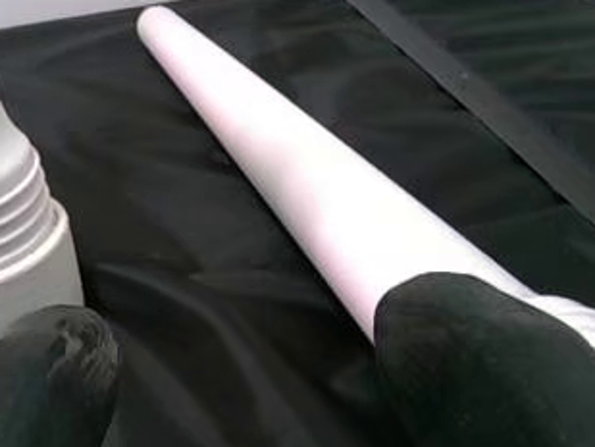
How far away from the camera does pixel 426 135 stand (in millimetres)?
329

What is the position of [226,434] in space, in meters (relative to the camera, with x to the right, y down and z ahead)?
(-0.017, 0.050, 0.180)

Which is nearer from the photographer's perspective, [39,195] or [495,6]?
[39,195]

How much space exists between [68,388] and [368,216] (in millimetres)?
147

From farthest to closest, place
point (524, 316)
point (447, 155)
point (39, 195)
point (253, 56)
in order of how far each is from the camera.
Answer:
point (253, 56), point (447, 155), point (39, 195), point (524, 316)

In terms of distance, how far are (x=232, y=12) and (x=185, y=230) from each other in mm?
250

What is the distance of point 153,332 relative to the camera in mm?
214

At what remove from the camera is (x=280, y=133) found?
27.1 cm

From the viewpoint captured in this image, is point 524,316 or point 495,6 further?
point 495,6

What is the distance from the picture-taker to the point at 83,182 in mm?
298

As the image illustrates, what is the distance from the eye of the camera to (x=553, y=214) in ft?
0.886

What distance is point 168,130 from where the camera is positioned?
34.3cm

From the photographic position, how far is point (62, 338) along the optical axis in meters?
0.083

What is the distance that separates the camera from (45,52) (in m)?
0.444

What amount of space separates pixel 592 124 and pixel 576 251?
0.097 m

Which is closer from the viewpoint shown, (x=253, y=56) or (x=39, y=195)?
(x=39, y=195)

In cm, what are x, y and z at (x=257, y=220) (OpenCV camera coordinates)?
(-1.5, -0.1, 27.0)

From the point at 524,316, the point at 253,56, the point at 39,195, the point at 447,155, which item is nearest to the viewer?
the point at 524,316

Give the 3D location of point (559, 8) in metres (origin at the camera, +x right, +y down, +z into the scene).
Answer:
(0.145, -0.121, 0.462)

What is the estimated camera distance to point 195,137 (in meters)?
0.335

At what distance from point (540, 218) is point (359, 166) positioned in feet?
0.222

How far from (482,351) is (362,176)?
0.158 m

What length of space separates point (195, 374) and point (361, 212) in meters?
0.063
